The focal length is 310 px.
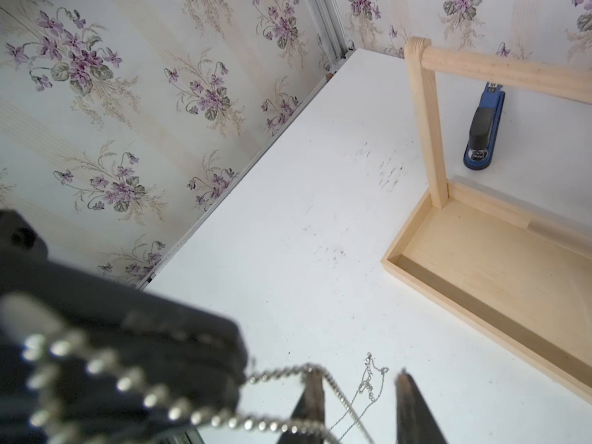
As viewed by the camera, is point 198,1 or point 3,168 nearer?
point 3,168

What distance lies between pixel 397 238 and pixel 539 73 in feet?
0.82

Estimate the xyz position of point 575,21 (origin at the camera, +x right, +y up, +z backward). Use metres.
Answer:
(0.391, 0.264, -0.357)

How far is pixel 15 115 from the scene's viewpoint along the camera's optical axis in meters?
0.51

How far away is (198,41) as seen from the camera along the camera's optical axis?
1.970 feet

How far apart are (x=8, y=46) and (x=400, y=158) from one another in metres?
0.56

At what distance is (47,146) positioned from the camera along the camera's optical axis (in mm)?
548

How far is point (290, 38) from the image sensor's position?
69.6cm

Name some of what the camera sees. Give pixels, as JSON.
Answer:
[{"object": "necklace", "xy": [273, 425]}]

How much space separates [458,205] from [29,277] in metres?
0.46

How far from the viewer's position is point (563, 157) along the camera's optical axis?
1.237 ft

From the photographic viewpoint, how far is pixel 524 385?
0.976 ft

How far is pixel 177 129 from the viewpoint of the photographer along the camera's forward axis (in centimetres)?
64.5

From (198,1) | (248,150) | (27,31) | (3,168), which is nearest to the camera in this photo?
(27,31)

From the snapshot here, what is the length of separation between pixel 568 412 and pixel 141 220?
72.9 cm

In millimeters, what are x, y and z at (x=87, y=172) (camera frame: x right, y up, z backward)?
(-340, 78, -592)

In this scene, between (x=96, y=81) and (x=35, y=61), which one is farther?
(x=96, y=81)

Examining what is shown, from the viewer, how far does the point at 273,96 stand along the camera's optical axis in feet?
2.40
